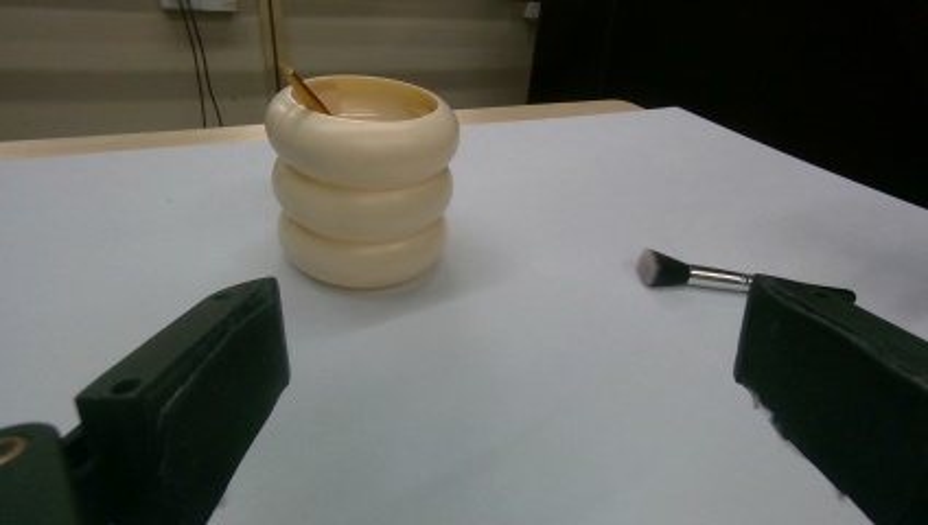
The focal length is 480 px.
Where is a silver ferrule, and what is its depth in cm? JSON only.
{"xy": [710, 278], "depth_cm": 31.7}
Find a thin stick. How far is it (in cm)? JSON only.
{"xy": [307, 99], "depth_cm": 22.4}
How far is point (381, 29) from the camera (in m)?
1.500
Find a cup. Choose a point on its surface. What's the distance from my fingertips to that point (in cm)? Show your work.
Where the fingertips would meet: at (504, 293), depth: about 11.4 cm
Cup: at (362, 173), depth: about 22.8 cm
Ahead = object depth - fingertip depth = 22.8 - 11.4 = 11.4 cm
Right of the fingertips: about -5.9 cm
Down from the fingertips: about -5.0 cm
Straight-line distance = sqrt(ahead^2 + right^2 + down^2) = sqrt(11.4^2 + (-5.9)^2 + (-5.0)^2) = 13.8 cm
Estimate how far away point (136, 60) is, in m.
1.173
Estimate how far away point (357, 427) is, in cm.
20.4
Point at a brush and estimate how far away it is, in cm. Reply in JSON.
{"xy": [666, 270], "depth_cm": 31.1}
